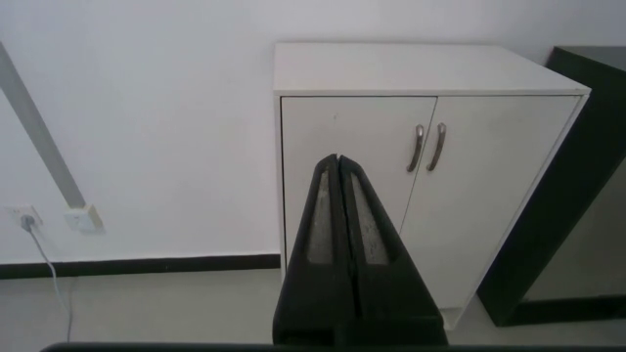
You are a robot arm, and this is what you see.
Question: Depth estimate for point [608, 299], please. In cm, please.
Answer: 110.0 centimetres.

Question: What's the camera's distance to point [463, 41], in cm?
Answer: 74.9 centimetres.

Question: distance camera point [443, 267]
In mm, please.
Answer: 800 millimetres.

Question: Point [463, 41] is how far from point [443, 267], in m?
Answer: 0.546 metres.

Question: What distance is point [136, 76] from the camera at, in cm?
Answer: 73.2 centimetres.

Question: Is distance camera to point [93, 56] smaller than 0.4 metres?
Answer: No.

